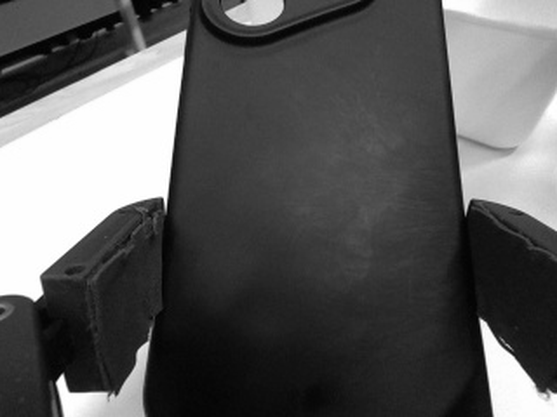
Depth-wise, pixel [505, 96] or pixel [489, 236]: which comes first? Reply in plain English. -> That's pixel [489, 236].
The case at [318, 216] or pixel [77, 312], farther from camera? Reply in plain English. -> Looks like the case at [318, 216].
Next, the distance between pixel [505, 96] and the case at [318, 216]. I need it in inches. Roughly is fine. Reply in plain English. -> Around 9in, point to point.
